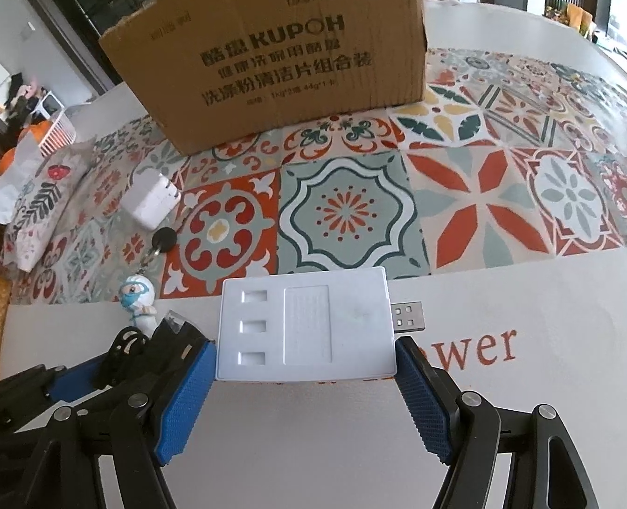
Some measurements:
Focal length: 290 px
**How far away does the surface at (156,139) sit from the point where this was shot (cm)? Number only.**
29.4

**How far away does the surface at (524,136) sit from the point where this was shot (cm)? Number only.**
18.4

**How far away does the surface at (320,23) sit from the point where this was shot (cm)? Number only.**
14.8

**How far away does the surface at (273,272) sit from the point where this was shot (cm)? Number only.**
17.8

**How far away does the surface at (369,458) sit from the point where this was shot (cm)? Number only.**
11.9

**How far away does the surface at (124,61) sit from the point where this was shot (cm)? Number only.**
14.2

